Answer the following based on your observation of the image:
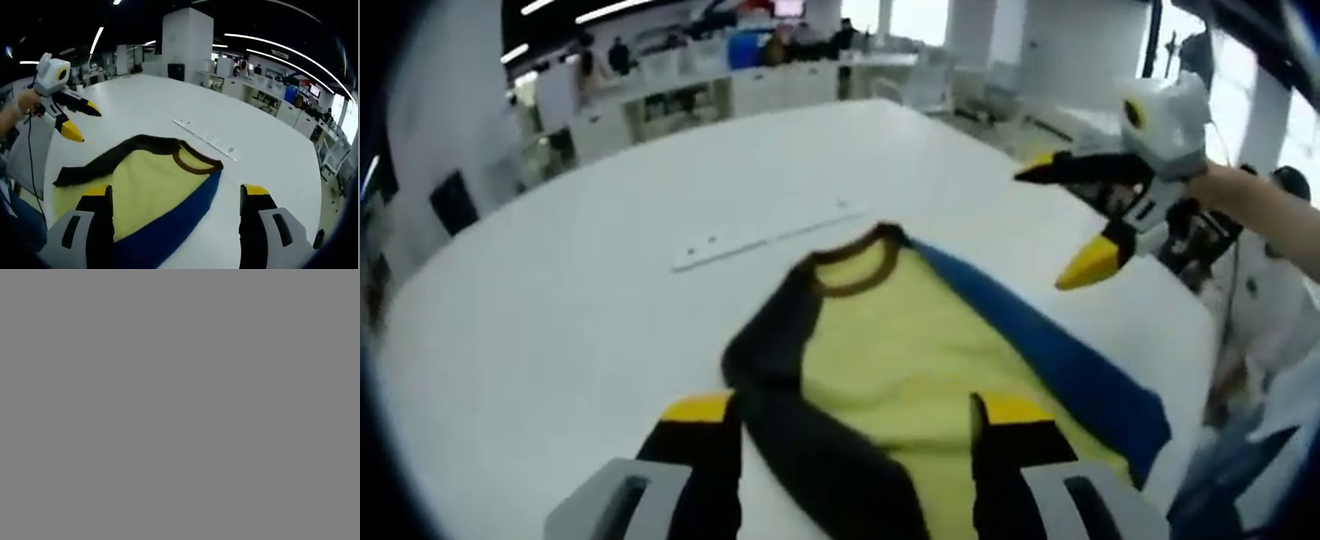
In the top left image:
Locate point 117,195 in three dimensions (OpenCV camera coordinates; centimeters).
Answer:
(-12.6, 13.0, 21.0)

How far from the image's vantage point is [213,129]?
44.8cm

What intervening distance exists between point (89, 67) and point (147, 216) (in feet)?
23.70

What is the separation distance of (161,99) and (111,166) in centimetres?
53.4

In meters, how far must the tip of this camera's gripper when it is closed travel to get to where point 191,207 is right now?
0.11

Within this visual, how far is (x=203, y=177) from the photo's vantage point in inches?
10.52

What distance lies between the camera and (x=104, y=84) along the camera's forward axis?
1290mm

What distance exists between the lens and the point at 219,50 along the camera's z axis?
16.755 feet

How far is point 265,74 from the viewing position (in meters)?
4.54

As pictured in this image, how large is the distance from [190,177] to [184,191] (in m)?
0.04

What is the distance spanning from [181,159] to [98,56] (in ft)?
23.74

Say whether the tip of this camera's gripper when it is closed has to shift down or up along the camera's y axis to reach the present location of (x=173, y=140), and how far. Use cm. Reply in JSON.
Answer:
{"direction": "up", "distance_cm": 4.0}

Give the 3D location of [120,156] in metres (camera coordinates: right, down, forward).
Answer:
(-0.149, 0.059, 0.288)

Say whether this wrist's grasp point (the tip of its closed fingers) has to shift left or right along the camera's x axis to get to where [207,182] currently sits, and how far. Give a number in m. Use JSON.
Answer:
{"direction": "right", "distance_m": 0.057}

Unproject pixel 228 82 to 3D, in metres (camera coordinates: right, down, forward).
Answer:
(0.991, -1.004, 1.950)

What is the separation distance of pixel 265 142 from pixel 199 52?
9.636 feet

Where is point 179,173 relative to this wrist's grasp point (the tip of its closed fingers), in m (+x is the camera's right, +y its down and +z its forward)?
(-0.004, 0.039, 0.152)

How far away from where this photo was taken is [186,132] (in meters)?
0.43

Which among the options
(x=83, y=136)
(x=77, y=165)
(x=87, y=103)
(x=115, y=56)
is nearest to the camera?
(x=87, y=103)

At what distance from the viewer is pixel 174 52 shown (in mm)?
2535

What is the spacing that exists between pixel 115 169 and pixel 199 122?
368mm

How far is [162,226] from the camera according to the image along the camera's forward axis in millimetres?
159

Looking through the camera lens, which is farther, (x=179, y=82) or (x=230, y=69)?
(x=230, y=69)

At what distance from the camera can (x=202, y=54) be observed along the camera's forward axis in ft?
8.25

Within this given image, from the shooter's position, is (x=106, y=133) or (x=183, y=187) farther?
(x=106, y=133)

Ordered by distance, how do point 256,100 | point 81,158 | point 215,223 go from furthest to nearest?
1. point 256,100
2. point 81,158
3. point 215,223

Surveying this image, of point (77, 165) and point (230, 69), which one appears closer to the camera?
point (77, 165)
